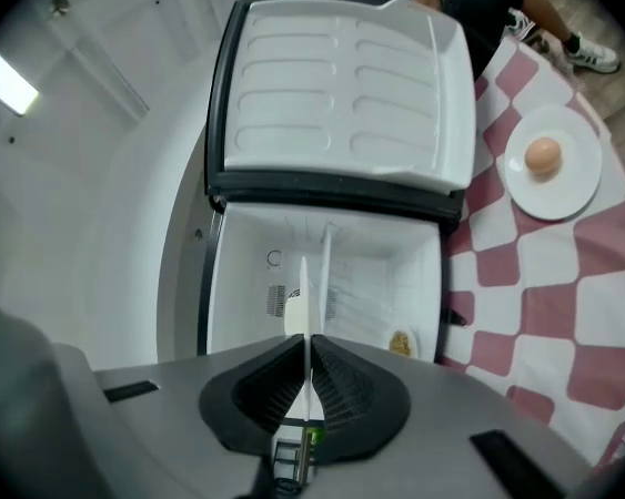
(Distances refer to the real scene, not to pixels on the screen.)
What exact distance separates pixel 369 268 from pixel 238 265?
0.357m

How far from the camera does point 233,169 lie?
233 mm

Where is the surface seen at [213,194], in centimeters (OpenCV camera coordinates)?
(-16.4, -9.3, 25.1)

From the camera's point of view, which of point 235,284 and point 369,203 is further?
point 235,284

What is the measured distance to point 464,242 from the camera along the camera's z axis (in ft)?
0.871

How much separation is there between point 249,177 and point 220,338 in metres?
0.287

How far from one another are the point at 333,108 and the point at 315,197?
0.469ft

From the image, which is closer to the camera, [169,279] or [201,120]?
[169,279]

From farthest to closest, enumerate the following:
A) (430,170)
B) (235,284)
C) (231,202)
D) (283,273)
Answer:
1. (283,273)
2. (235,284)
3. (231,202)
4. (430,170)

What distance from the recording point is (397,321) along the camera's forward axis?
15.06 inches

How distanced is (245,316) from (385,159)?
1.446 ft

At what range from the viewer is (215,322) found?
258mm

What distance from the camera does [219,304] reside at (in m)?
0.271

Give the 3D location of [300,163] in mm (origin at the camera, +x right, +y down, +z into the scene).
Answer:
(-18, -125, 230)

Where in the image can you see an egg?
(554,160)

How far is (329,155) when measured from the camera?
0.231m

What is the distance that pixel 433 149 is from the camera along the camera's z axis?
8.74 inches

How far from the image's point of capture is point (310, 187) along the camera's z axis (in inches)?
9.50
